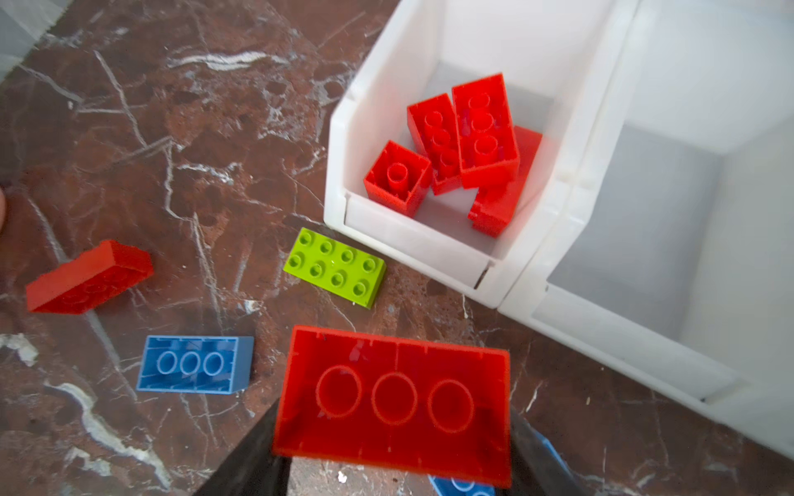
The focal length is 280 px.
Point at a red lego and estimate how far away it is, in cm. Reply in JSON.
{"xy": [398, 404], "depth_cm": 7.9}
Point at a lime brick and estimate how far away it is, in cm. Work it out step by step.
Position in the image: (345, 271)
Opposite edges: (292, 249), (379, 285)
Span in the image = √((379 - 292)² + (285 - 249)²) = 94 px
True span ≈ 6.6 cm
Distance from the camera = focal length × true span / span in the image = 280 × 6.6 / 94 = 19.7 cm
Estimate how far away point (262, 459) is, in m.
0.069
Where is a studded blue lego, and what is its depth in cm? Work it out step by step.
Position in the image: (186, 364)
Opposite edges: (142, 364), (250, 365)
Span in the image = √((250 - 142)² + (365 - 364)²) = 108 px
True span ≈ 6.9 cm
Distance from the camera = focal length × true span / span in the image = 280 × 6.9 / 108 = 17.9 cm
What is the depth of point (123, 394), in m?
0.201
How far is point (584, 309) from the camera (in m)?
0.142
